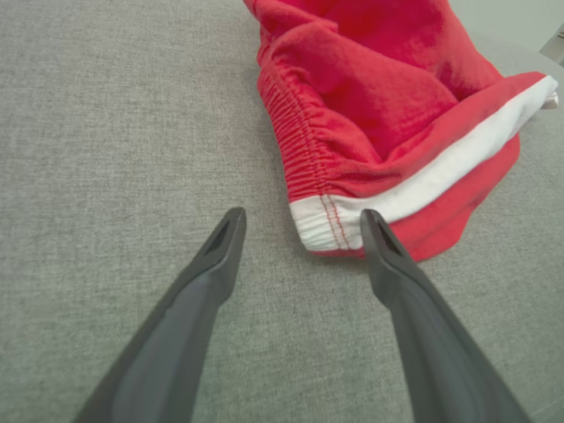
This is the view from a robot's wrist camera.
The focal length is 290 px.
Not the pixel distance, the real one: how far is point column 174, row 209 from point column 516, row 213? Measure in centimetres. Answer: ~20.2 centimetres
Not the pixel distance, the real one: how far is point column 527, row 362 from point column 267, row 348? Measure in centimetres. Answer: ~12.9 centimetres
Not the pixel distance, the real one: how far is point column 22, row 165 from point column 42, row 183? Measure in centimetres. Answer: ~1.2 centimetres
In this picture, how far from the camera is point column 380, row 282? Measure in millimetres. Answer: ~83 millimetres
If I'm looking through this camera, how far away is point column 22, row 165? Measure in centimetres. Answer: ~11.4 centimetres
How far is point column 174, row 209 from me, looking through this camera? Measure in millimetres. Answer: ~121 millimetres
